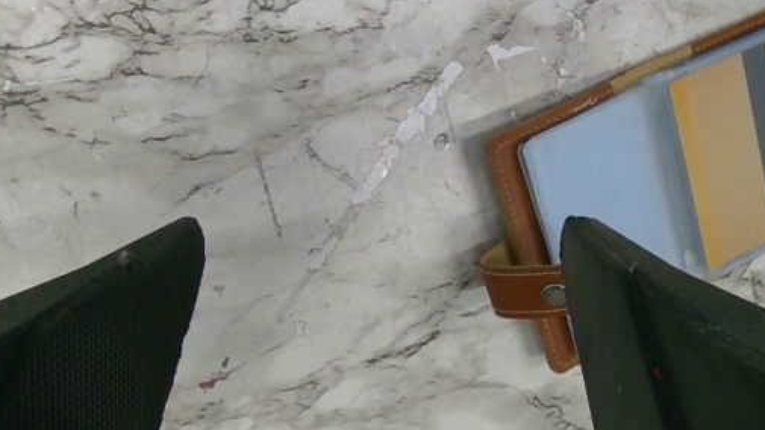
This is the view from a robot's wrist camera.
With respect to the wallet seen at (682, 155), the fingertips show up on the left side of the frame.
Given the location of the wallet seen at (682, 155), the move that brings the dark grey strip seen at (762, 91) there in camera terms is 4 cm to the left, 3 cm down and 1 cm back.
